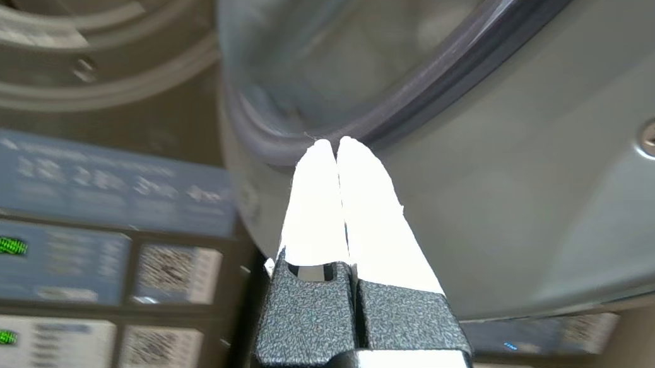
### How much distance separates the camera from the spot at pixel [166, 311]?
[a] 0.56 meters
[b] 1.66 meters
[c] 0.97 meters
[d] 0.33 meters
[a] 0.56 meters

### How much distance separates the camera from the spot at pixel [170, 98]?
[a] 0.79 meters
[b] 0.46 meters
[b] 0.46 meters

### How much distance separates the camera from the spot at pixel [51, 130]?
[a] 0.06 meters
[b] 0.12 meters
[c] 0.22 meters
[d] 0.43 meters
[d] 0.43 meters

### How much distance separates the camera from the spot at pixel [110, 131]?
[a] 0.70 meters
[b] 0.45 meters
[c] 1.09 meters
[b] 0.45 meters

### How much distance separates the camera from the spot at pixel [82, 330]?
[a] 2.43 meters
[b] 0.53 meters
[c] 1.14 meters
[b] 0.53 meters

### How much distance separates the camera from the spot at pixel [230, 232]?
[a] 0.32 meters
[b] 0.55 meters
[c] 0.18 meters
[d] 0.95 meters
[b] 0.55 meters

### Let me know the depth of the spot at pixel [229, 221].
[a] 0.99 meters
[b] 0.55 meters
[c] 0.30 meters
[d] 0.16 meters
[b] 0.55 meters

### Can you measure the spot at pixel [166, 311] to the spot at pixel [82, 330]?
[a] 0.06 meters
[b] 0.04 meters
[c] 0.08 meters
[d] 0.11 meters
[d] 0.11 meters

